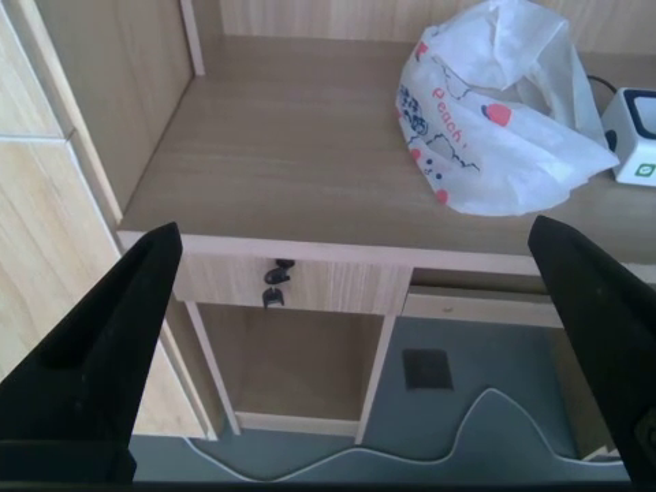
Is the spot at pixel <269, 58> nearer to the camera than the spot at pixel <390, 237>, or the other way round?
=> the spot at pixel <390, 237>
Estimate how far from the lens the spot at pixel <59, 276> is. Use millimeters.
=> approx. 495 millimeters
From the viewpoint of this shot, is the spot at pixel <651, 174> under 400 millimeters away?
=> no
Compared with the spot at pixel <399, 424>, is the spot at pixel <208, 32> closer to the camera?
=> yes
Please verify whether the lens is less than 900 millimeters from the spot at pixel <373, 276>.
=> yes
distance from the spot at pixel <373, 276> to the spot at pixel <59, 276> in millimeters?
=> approx. 354 millimeters
